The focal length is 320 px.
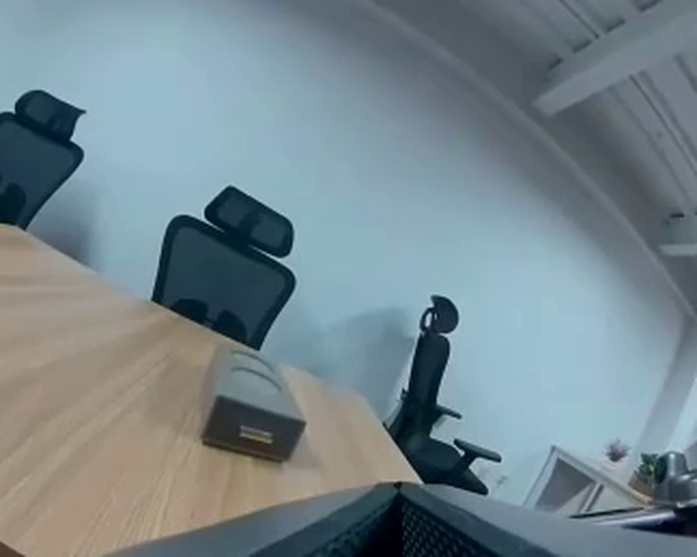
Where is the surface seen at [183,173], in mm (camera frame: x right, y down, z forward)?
(-853, -559, 1621)

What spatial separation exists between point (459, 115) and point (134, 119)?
1841 mm

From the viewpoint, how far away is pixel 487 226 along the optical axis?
6.269 feet

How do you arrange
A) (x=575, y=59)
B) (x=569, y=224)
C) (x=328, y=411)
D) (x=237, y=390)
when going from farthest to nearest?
(x=569, y=224)
(x=575, y=59)
(x=328, y=411)
(x=237, y=390)

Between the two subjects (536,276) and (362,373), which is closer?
(362,373)

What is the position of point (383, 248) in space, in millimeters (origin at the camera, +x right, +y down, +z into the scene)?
(195, -170, 1800)

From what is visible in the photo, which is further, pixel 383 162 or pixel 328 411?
pixel 383 162

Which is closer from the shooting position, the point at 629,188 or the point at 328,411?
the point at 328,411

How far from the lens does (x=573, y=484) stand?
202.4cm

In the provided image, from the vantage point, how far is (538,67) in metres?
1.86

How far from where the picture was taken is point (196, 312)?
3.690ft

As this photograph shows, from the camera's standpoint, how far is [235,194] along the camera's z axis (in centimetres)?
121.0

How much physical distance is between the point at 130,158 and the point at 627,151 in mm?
3294

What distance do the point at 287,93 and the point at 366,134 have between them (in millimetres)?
489

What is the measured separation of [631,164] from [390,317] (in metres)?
2.32

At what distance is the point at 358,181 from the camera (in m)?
1.78

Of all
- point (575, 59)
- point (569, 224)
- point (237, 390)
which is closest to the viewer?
point (237, 390)

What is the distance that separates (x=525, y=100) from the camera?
184.7 cm

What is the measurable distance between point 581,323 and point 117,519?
2692mm

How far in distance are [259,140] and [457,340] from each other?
159.3cm

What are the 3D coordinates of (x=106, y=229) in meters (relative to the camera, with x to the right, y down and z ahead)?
(-1.261, -0.289, 1.538)

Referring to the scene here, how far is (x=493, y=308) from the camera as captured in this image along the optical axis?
6.286ft

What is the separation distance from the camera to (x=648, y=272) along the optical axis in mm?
2223
